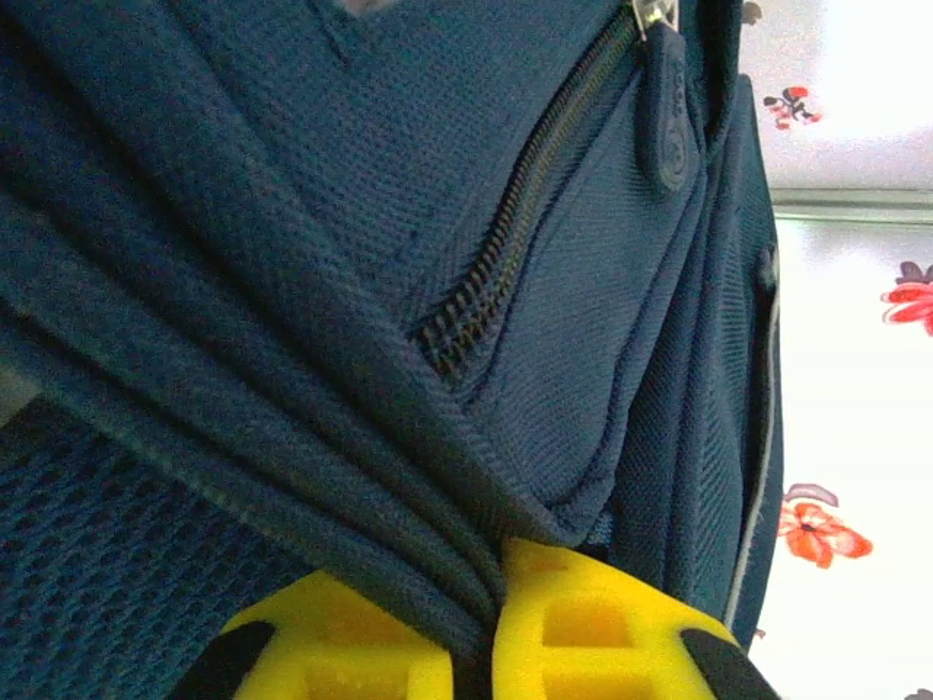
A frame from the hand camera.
1. how far left or right do the fingers have to go to be in line with the bag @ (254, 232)
Answer in inches.
Something like 0.8 inches left.
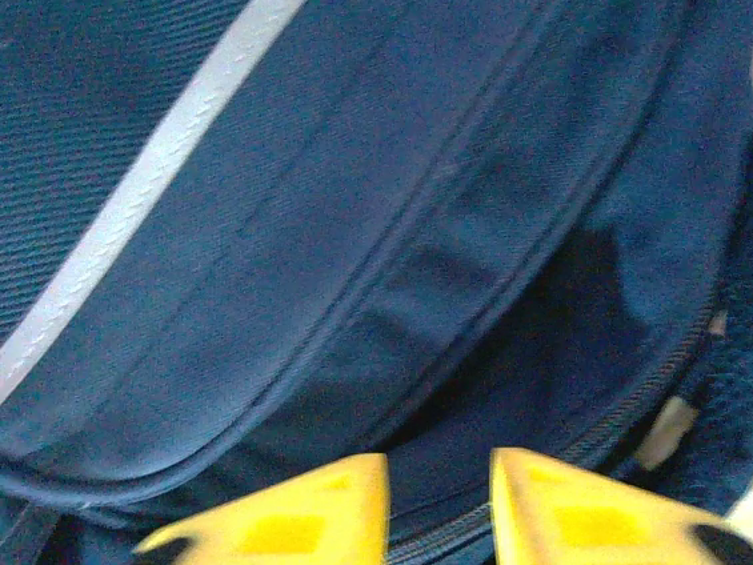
2. how far left or right do the fingers have to go to be in line with the bag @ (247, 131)
Answer in inches.
Something like 1.5 inches left.
